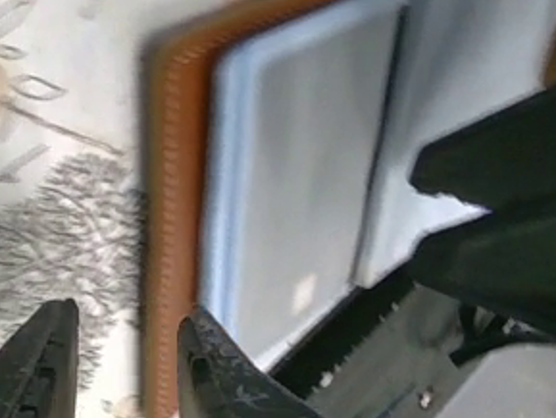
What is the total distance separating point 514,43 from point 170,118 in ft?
0.485

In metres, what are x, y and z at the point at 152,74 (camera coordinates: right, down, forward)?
(-0.024, -0.026, 0.156)

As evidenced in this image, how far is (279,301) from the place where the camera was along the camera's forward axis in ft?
0.717

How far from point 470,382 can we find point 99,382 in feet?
0.987

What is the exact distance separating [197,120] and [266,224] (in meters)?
0.040

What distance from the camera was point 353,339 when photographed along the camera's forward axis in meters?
0.300

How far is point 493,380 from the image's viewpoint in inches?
19.27

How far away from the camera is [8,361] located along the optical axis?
0.345ft

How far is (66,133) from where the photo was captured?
5.71 inches

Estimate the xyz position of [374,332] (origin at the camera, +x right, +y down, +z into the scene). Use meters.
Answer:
(0.033, 0.045, 0.310)

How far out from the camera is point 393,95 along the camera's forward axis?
8.67 inches

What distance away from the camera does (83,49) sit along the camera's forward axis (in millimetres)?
140

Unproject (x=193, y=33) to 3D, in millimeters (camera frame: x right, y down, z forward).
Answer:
(-17, -34, 159)

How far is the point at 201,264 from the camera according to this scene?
0.609 feet

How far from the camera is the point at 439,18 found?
22.2 centimetres

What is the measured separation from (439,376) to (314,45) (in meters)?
0.246

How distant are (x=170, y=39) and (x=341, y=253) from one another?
0.319ft
